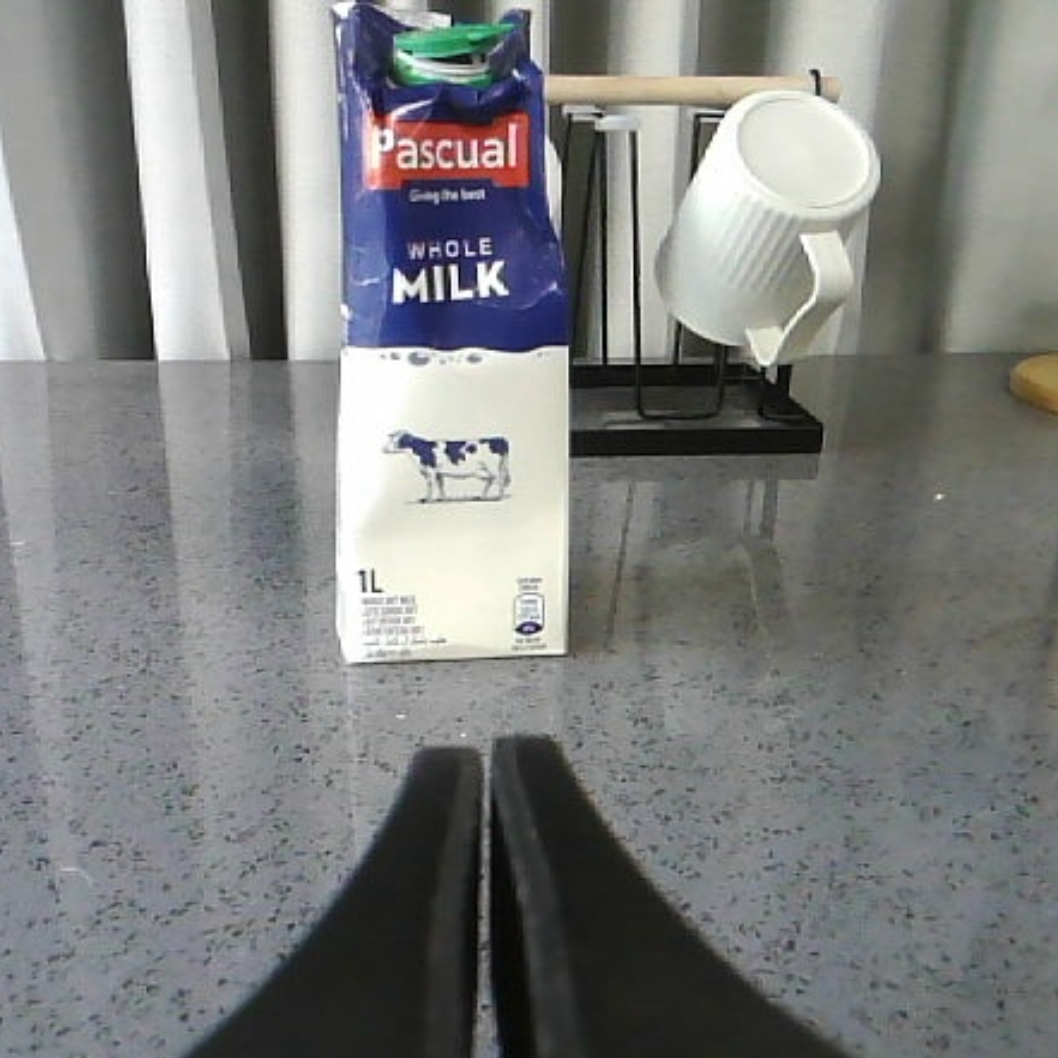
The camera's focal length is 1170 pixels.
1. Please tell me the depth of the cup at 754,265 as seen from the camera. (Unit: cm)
~54 cm
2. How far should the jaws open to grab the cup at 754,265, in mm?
~83 mm
